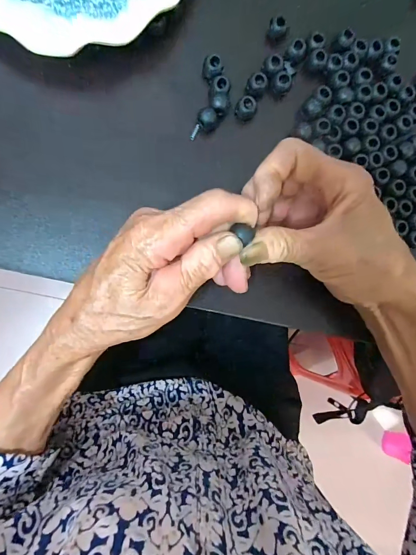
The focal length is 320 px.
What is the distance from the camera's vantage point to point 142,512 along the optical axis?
20.3 centimetres

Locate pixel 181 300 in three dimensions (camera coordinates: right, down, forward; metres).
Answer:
(-0.015, 0.013, 0.184)

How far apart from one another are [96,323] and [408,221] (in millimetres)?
246

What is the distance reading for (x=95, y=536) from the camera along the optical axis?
7.20 inches

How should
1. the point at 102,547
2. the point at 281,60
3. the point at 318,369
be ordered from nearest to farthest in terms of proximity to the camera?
the point at 102,547, the point at 281,60, the point at 318,369

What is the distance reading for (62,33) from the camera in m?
0.217

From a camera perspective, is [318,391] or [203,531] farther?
[318,391]

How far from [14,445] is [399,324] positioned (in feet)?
0.924

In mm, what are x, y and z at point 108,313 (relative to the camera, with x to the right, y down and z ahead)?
(-56, 20, 182)

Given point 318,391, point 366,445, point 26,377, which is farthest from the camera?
point 318,391

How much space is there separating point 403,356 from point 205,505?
17.2 centimetres

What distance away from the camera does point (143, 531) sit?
0.188 m

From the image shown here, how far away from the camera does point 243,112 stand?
0.247m

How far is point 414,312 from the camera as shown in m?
0.203

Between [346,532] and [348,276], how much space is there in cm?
20.4

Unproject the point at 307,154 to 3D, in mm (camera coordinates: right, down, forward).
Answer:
(58, -72, 189)

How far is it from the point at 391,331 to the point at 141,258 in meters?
0.178

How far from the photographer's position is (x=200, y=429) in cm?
32.8

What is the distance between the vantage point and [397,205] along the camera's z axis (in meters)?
0.256

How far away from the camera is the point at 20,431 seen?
22.8cm

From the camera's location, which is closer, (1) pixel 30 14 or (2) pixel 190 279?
(2) pixel 190 279

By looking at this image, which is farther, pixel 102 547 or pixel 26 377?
pixel 26 377

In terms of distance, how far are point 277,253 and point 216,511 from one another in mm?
180
